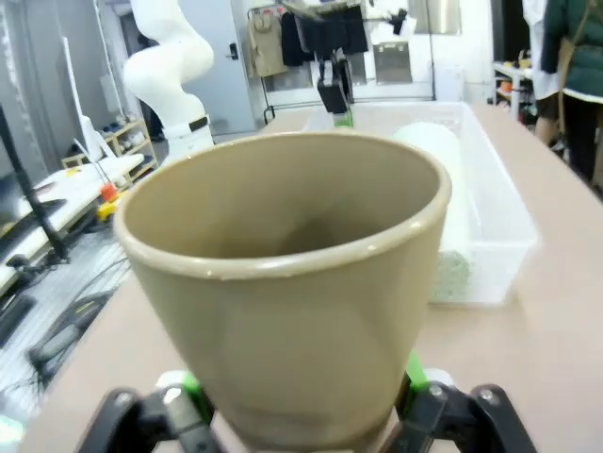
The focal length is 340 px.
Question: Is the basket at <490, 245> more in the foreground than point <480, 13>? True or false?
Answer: True

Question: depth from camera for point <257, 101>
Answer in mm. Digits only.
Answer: 3737

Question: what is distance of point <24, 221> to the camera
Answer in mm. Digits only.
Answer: 781

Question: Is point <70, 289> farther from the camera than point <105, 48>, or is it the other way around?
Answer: point <105, 48>

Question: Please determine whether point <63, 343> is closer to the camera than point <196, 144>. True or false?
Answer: True

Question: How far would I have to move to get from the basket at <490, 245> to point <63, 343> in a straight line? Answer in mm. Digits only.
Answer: 565

